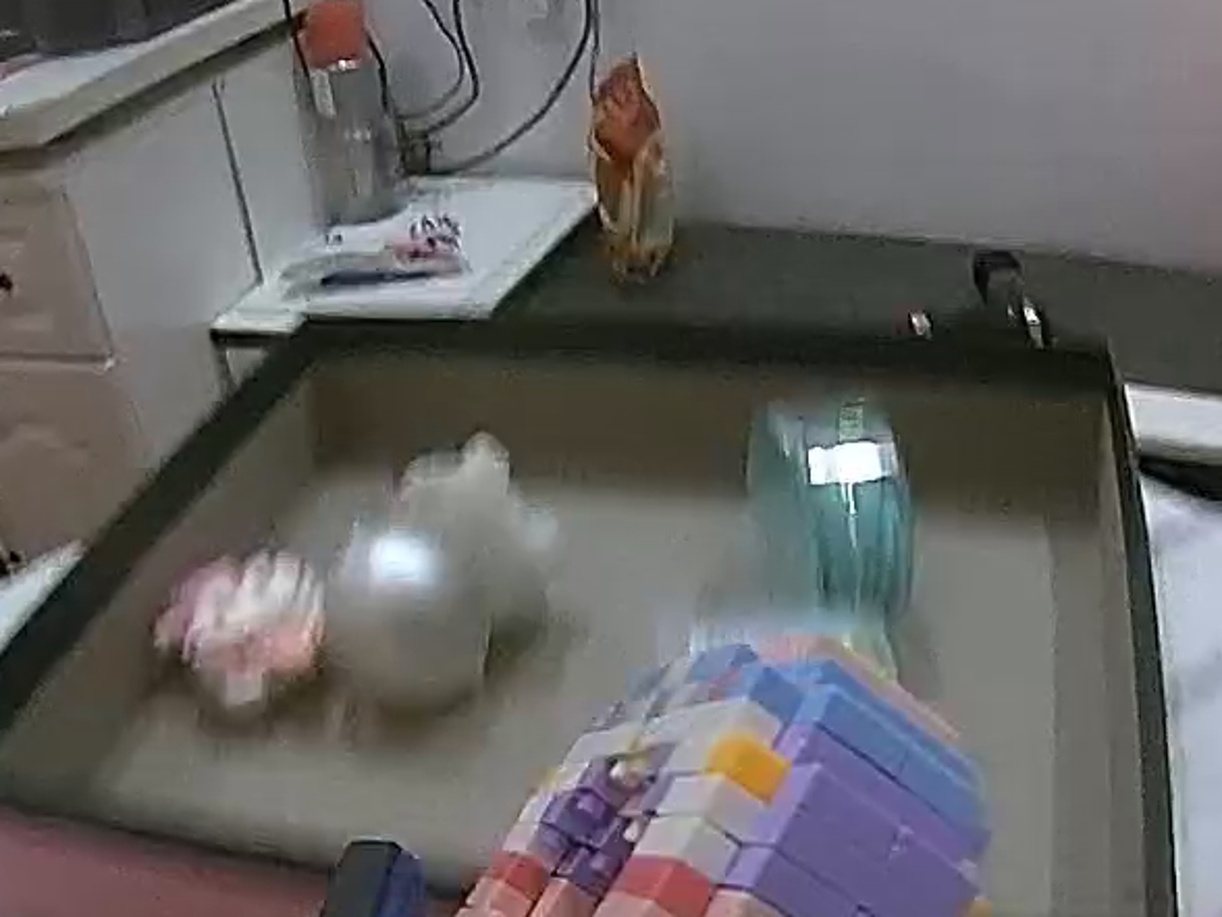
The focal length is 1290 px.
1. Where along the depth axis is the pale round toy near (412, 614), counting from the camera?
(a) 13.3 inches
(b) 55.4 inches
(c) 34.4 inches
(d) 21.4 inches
a
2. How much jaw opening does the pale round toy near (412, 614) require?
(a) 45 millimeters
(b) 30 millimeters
a
